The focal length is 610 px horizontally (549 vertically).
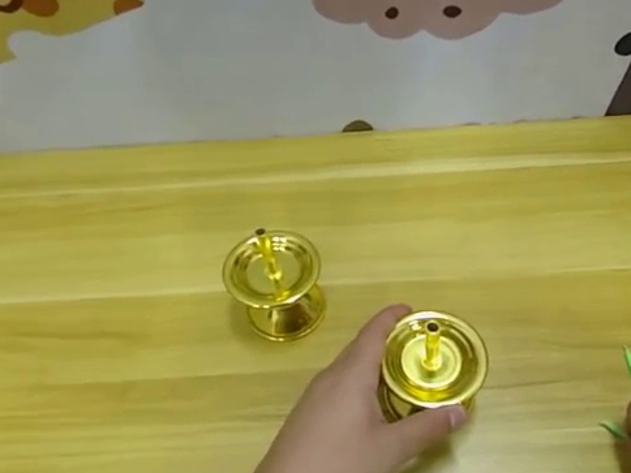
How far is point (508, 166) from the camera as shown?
1.929ft

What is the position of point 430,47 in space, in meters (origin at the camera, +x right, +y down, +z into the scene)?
(0.106, -0.192, 0.538)

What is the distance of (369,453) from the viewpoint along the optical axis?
35.0 cm

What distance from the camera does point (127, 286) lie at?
557 millimetres

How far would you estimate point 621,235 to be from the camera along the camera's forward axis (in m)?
0.534

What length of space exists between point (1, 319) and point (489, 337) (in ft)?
1.325

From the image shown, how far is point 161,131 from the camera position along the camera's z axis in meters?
0.642

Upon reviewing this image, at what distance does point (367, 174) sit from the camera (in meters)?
0.600

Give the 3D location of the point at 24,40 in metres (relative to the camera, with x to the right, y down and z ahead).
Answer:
(-0.248, -0.186, 0.526)

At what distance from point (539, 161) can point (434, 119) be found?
0.397 ft

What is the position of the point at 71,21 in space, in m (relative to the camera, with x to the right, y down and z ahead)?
(-0.203, -0.197, 0.506)

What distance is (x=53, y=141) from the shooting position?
64.8 centimetres

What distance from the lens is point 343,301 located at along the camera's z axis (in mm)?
528

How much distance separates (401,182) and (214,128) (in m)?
0.207

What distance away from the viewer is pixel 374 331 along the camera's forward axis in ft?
1.328

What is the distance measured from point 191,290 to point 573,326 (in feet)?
1.053

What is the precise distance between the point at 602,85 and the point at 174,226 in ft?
1.482
